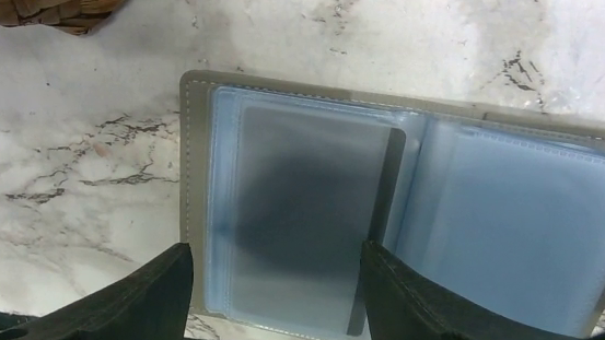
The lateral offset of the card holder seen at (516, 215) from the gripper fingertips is 8cm to the right.
